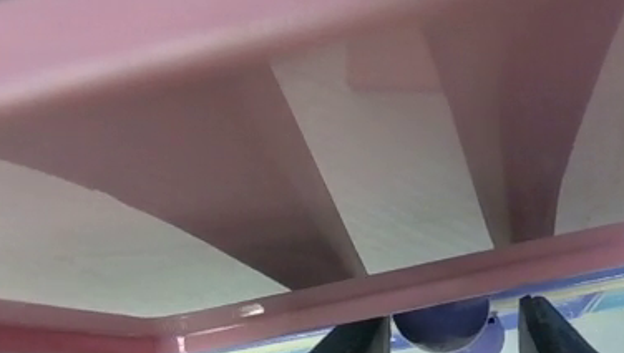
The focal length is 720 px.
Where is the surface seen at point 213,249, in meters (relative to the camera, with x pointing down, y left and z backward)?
(0.009, 0.011, -0.087)

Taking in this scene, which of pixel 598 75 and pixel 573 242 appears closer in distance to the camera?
pixel 598 75

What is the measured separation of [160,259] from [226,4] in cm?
4.9

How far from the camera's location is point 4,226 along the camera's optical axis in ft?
0.236

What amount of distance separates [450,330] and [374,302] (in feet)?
0.100

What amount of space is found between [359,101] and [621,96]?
0.87 inches

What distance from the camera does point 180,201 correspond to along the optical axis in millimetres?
71

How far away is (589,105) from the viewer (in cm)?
5.8

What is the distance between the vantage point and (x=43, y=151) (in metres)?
0.057

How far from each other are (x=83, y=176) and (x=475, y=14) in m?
0.035

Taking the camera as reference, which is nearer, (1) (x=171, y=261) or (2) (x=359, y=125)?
(2) (x=359, y=125)

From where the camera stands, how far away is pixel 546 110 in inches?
2.29

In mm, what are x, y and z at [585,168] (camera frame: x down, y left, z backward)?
(-1, -29, -72)

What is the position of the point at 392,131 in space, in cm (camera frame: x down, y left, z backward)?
(-0.4, -0.7, -6.0)

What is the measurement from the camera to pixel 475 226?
88 mm

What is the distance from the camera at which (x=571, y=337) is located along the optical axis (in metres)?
0.109

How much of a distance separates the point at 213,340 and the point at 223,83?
0.246ft

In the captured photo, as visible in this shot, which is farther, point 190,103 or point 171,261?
point 171,261

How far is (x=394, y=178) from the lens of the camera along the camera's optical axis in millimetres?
71

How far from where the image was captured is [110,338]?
115 mm

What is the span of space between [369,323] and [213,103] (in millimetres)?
80
